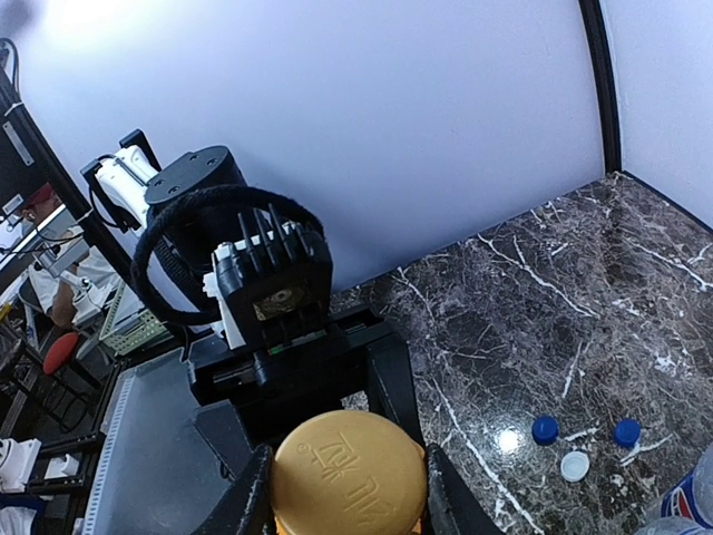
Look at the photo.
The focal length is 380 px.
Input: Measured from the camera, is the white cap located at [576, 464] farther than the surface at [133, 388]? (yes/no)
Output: no
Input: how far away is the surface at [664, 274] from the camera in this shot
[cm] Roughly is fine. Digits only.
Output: 43
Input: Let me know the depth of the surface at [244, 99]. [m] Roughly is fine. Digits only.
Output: 0.55
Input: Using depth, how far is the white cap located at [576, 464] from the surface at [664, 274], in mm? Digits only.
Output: 318
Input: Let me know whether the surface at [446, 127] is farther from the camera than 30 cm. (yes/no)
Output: yes
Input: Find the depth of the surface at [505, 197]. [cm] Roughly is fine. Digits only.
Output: 70
